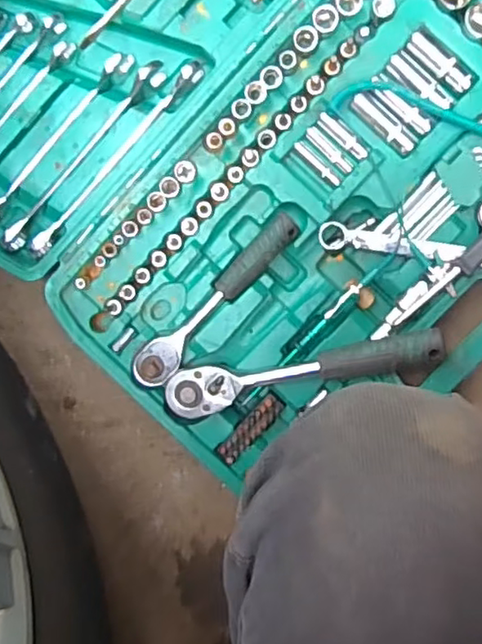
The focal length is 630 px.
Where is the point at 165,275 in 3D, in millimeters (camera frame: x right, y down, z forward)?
(-68, -42, 566)

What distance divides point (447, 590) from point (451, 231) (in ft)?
1.149

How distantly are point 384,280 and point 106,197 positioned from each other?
10.12 inches

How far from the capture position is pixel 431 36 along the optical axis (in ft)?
1.712

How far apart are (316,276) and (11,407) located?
11.53 inches

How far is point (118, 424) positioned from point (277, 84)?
34.7 cm

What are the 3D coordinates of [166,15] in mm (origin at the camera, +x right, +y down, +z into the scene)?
(-64, -263, 534)

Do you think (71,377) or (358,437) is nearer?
(358,437)

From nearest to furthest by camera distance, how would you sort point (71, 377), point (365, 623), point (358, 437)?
1. point (365, 623)
2. point (358, 437)
3. point (71, 377)

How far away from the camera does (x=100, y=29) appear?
21.35 inches

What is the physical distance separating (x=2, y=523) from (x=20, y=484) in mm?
41

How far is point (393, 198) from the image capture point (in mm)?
526

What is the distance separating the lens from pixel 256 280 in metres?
0.556

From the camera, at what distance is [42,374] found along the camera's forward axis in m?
0.616

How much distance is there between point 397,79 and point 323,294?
0.192m

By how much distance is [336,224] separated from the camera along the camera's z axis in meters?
0.539

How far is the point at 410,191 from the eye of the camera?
21.13 inches

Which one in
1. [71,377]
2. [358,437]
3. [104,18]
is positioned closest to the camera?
[358,437]

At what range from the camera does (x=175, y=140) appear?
0.538 metres

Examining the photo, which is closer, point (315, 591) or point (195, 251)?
point (315, 591)

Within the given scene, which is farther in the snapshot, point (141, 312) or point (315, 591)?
point (141, 312)

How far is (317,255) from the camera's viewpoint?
1.860 ft

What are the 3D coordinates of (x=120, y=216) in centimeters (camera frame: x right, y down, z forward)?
(-10.6, -9.3, 55.0)
